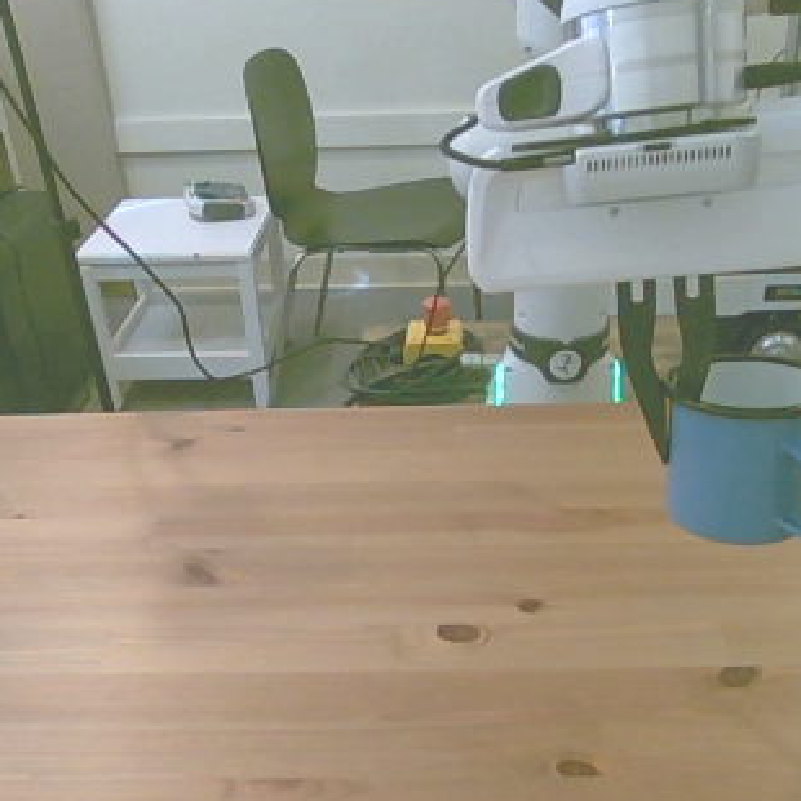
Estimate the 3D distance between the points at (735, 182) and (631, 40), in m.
0.086
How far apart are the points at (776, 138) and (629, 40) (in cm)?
8.5
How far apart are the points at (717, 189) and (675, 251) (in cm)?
3.4
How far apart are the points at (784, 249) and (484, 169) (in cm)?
15.2
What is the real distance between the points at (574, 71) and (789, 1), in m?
0.156
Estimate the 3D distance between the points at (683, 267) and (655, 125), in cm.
7.1
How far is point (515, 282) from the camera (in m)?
0.529
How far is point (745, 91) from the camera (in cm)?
48.3
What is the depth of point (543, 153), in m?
0.497
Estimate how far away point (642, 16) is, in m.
0.454
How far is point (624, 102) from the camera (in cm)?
46.9
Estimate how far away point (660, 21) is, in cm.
45.3
